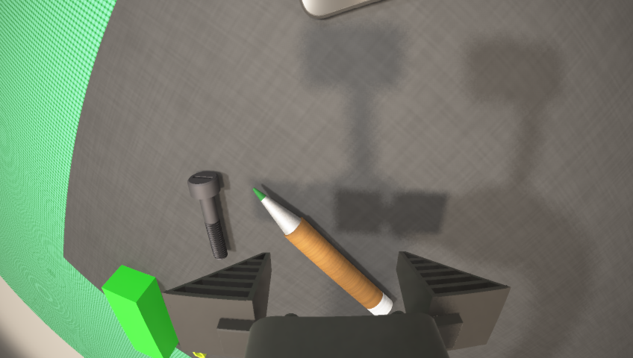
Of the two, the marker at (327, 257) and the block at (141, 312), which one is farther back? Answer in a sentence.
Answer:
The block, it's more distant.
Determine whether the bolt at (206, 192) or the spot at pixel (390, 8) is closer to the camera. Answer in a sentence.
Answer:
The spot at pixel (390, 8) is closest.
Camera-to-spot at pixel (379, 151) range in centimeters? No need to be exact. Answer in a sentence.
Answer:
The spot at pixel (379, 151) sits about 19 cm away.
